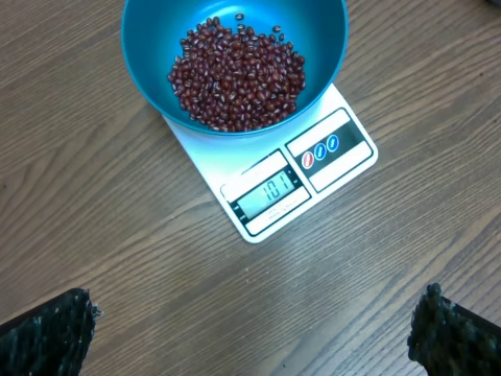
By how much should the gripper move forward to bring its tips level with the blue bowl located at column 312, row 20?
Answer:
0.256 meters
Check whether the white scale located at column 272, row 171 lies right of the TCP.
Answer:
Yes
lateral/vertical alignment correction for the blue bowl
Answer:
Right: 0.046 meters / up: 0.075 meters
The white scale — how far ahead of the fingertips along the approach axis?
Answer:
0.219 meters
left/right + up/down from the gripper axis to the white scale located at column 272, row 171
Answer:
Right: 0.013 meters / down: 0.052 meters
